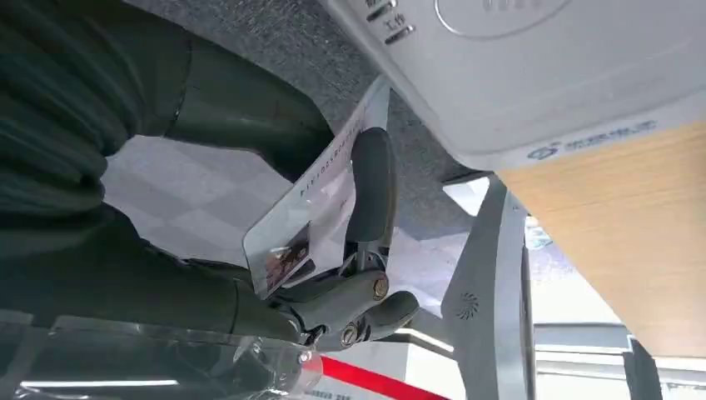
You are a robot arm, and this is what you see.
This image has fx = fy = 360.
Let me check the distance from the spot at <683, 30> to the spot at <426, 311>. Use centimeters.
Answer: 323.4 centimeters
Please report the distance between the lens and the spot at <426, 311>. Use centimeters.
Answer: 311.6 centimeters
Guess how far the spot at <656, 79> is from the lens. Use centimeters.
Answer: 9.7 centimeters
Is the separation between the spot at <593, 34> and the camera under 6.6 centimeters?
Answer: no
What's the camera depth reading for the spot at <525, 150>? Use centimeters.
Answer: 12.6 centimeters
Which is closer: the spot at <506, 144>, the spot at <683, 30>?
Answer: the spot at <683, 30>
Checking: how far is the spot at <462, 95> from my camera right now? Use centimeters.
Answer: 11.2 centimeters
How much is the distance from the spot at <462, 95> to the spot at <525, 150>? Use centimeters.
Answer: 3.4 centimeters
